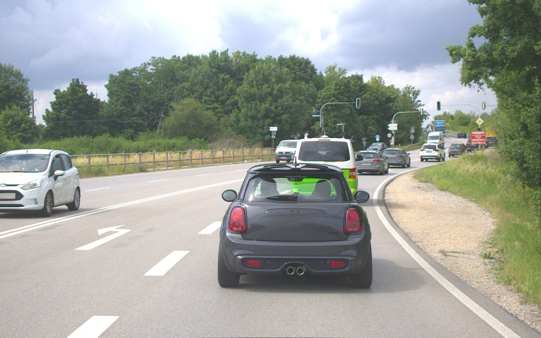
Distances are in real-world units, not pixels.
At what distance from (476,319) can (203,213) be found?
14.8 meters

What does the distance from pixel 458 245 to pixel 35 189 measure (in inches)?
413

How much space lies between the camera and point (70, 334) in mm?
8162

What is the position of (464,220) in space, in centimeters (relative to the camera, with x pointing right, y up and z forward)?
(485, -136, 2397)

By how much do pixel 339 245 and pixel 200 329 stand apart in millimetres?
2221

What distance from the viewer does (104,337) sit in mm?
8050

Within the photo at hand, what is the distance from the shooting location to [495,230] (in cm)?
2147

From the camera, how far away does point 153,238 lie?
17.0 meters

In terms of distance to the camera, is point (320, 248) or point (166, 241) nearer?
point (320, 248)

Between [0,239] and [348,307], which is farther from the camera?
[0,239]

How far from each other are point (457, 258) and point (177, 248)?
4.39 meters

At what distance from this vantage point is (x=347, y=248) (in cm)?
1014

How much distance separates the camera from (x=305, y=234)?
33.1ft

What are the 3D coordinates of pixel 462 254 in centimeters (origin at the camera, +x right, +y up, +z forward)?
(302, -139, 1508)

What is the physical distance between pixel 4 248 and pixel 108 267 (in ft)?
9.95

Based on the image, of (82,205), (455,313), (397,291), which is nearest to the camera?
(455,313)

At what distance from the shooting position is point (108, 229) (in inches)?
729

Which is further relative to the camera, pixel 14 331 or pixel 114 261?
pixel 114 261

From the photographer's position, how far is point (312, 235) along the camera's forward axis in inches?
398

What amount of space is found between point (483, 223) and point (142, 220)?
26.9 ft

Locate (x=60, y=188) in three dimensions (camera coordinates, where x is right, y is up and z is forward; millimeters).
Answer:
(-4914, -533, 22821)

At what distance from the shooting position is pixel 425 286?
11162 mm

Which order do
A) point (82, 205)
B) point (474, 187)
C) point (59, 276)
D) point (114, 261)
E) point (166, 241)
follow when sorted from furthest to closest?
point (474, 187)
point (82, 205)
point (166, 241)
point (114, 261)
point (59, 276)
